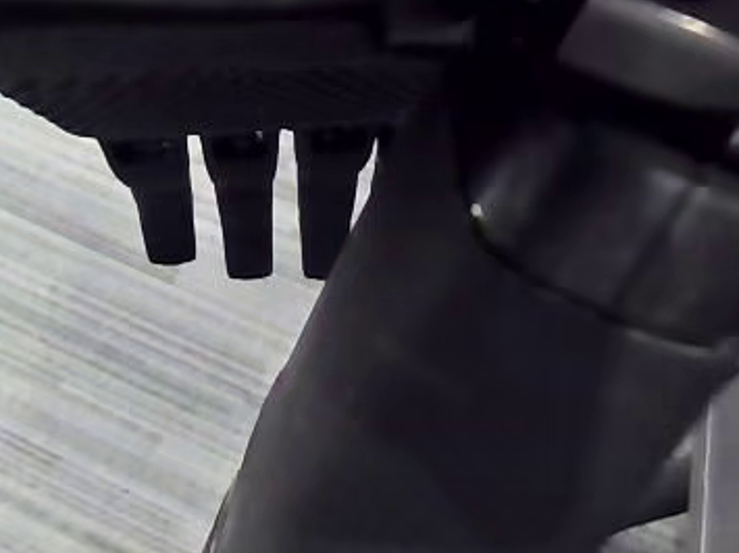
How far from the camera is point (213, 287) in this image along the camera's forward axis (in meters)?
0.72

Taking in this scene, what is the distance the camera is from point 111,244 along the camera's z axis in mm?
717

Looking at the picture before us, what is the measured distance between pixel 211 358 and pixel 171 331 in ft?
0.18

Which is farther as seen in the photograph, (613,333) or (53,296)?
(53,296)

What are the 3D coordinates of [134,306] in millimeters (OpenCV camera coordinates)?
(-267, 34, 685)

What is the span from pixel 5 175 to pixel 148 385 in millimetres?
333

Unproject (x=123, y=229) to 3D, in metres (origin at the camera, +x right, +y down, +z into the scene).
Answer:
(-0.298, -0.057, 0.731)

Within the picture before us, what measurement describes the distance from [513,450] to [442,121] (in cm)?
3.3

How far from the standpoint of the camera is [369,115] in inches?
3.07

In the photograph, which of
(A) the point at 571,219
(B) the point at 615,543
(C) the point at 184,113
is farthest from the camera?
(B) the point at 615,543

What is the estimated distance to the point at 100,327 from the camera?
664 millimetres

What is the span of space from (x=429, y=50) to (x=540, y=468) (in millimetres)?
41

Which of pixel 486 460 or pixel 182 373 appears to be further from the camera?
pixel 182 373

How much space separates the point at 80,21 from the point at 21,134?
0.85 metres

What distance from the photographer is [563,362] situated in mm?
61

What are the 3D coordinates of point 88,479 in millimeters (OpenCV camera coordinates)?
(-274, 198, 585)

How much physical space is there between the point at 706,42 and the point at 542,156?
14 millimetres

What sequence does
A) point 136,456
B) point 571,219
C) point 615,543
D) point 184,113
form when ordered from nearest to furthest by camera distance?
point 571,219 < point 184,113 < point 136,456 < point 615,543

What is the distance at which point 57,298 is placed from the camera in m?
0.67

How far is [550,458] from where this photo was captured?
63mm

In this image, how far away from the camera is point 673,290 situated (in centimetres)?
5.6

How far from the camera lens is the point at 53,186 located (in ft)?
2.42

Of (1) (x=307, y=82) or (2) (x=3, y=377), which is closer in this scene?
(1) (x=307, y=82)
